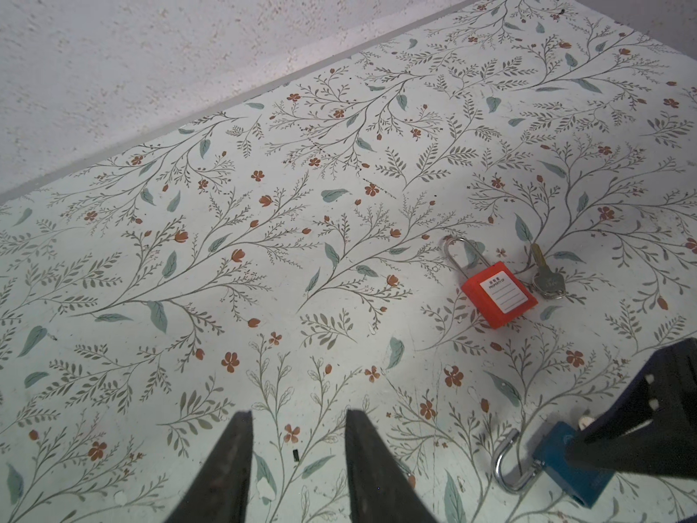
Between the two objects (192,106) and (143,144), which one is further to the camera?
(192,106)

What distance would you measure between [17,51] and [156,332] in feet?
1.11

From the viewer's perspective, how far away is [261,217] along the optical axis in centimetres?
33.0

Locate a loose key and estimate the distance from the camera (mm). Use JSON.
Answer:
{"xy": [546, 280], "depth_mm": 315}

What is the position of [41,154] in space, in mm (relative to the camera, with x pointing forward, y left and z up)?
(341, 429, 142)

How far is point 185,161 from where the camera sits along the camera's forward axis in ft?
1.18

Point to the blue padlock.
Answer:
(570, 471)

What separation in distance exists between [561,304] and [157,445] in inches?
14.92

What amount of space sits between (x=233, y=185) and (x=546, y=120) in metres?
0.41

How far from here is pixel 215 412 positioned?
9.41 inches

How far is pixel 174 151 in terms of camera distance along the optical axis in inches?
14.46

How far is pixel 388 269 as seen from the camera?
1.024ft

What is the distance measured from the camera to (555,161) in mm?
390

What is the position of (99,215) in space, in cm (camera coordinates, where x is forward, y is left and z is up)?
(31.5, 30.8, 5.3)

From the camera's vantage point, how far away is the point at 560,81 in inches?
18.00

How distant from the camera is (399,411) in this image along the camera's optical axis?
25.6 cm

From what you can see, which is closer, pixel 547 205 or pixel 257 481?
pixel 257 481

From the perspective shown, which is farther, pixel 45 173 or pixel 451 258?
pixel 45 173

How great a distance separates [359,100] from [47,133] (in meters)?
0.43
